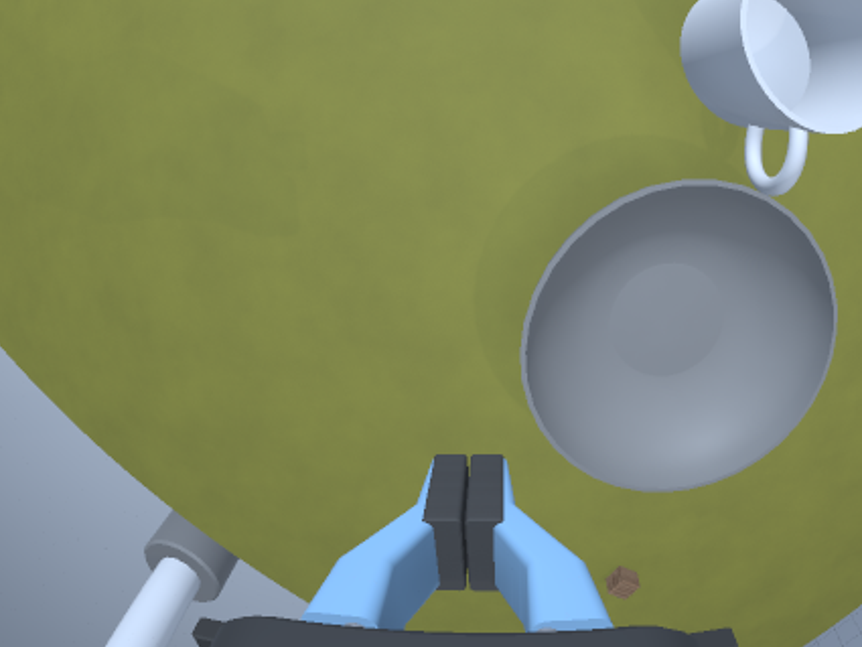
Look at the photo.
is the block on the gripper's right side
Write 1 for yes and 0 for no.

1

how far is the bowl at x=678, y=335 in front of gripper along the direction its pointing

Approx. 186 mm.

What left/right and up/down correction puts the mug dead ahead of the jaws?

Roughly 192 mm to the right and 166 mm up.

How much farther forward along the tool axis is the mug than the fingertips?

180 mm more.

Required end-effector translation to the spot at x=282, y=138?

The fingertips need to go 126 mm to the left, 103 mm up and 193 mm forward.

